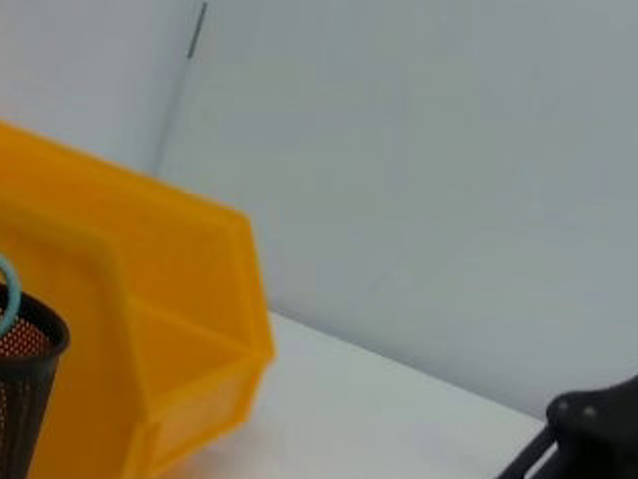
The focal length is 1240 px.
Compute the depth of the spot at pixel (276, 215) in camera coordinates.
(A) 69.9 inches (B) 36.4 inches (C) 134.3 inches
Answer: B
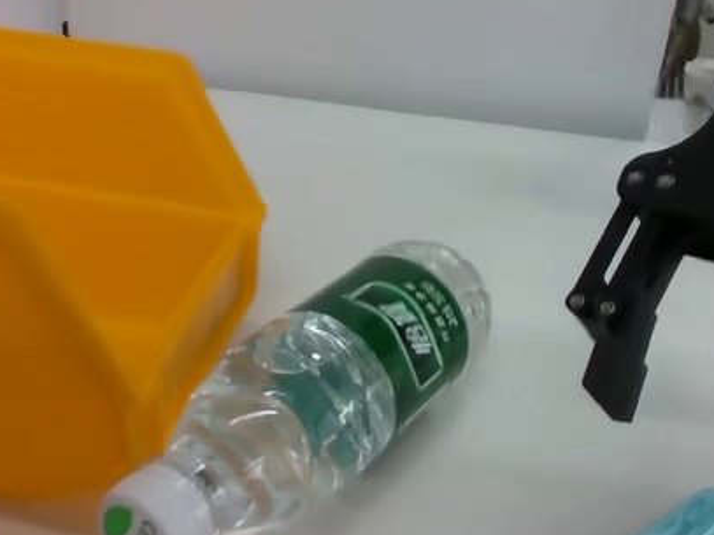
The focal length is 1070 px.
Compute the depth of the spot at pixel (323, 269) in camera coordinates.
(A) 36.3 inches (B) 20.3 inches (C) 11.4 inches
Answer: B
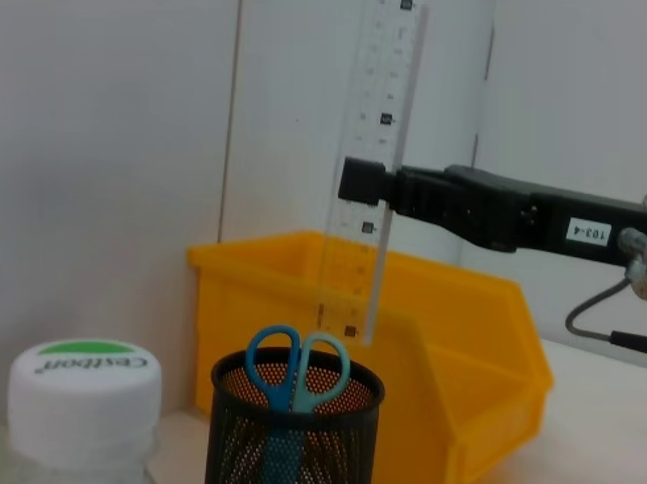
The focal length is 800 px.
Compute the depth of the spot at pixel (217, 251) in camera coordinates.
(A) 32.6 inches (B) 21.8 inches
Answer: B
